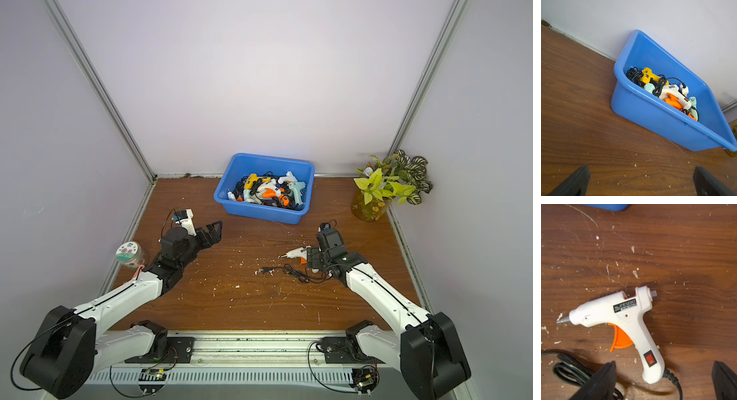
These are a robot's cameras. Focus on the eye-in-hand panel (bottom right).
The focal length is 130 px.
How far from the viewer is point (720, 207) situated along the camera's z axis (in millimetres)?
178

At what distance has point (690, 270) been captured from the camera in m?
0.176

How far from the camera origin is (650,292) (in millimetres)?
171

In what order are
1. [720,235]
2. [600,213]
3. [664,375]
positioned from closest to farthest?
[664,375], [720,235], [600,213]

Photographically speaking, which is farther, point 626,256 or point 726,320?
point 626,256

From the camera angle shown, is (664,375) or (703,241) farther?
(703,241)

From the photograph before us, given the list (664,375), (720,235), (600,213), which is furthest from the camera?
(600,213)

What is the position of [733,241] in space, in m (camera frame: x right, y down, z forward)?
(0.142, -0.085, 0.170)

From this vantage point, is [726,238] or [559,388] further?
[559,388]

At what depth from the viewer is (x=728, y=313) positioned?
160mm

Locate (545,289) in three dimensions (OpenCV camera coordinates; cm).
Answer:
(-13.9, -1.8, 21.8)

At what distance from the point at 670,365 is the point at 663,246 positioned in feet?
0.526

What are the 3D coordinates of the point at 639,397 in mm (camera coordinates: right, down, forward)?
(2, 115, 170)

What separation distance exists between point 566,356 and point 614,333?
66 millimetres

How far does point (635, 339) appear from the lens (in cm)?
15.9

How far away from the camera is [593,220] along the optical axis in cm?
21.7

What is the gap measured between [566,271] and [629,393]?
0.189 meters

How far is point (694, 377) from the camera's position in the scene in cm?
15.9

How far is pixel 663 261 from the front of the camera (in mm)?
186

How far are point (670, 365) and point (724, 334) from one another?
0.081m

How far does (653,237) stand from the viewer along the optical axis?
0.194 meters

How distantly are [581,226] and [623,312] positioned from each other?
0.518 ft

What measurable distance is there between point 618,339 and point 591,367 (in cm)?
5.3
